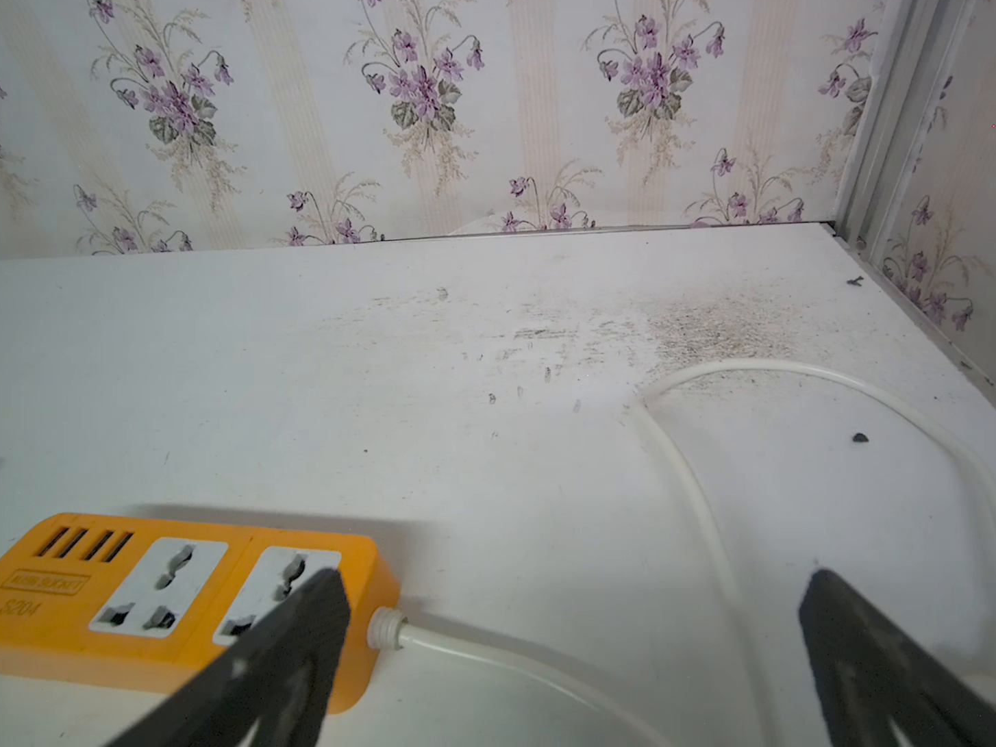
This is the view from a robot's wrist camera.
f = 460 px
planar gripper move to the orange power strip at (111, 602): 17.3 cm left, 7.6 cm down
